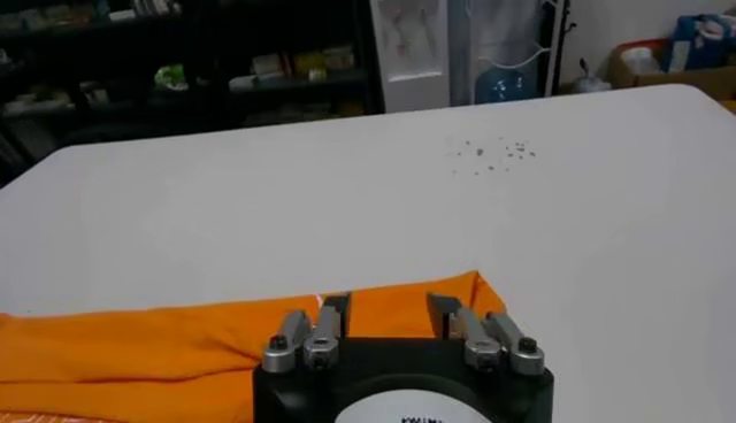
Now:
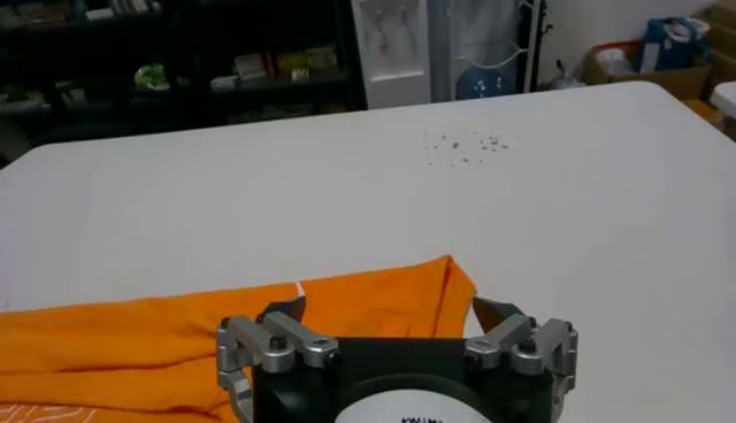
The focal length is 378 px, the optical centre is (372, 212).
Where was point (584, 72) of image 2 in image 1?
[609, 72]
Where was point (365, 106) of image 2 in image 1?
[383, 107]
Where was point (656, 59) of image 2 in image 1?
[686, 57]
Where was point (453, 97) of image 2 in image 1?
[472, 98]
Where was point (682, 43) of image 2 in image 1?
[715, 41]
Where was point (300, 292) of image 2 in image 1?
[321, 305]
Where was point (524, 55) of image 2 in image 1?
[546, 55]
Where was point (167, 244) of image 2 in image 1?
[185, 251]
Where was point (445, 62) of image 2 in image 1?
[464, 62]
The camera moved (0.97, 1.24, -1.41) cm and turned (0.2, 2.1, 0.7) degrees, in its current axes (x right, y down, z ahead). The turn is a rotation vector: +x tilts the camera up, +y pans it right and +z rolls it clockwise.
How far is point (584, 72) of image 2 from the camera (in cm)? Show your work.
Match in image 1: (609, 72)
Lens distortion: small
With the camera's turn undone = (609, 72) rotated by (-0.2, -2.1, -0.7) degrees = (588, 74)
Shift in x = 588 − 584 = 4 px, too small to triangulate
Depth by eye ≈ 193.5 cm
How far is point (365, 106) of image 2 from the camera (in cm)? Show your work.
Match in image 1: (383, 107)
Lens distortion: small
With the camera's turn undone = (383, 107) rotated by (-0.2, -2.1, -0.7) degrees = (368, 108)
Shift in x = 368 − 365 = 3 px, too small to triangulate
Depth by eye ≈ 183.0 cm
